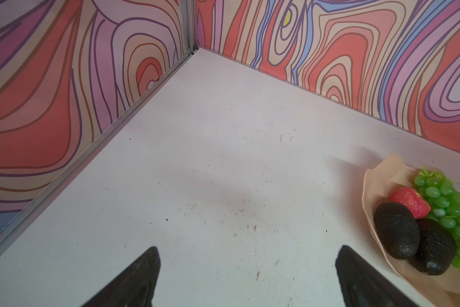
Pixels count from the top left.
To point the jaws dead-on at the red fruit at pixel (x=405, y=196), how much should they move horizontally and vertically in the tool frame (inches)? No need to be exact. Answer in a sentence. To line the gripper up with the red fruit at pixel (x=405, y=196) in its own frame, it should move 13 inches right and 5 inches down.
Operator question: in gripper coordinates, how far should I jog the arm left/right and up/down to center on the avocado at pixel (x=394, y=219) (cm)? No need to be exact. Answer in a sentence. The sideways and vertical offset from the gripper's axis to the avocado at pixel (x=394, y=219) is 26 centimeters right and 14 centimeters down.
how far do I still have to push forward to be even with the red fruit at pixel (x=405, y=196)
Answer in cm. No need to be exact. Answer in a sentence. Projected onto the approach axis, the distance from the fingertips to the red fruit at pixel (x=405, y=196) comes to 22 centimeters.
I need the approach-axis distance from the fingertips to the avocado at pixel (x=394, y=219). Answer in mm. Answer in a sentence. Along where the gripper points, the separation between its tips and the avocado at pixel (x=394, y=219) is 168 millimeters.
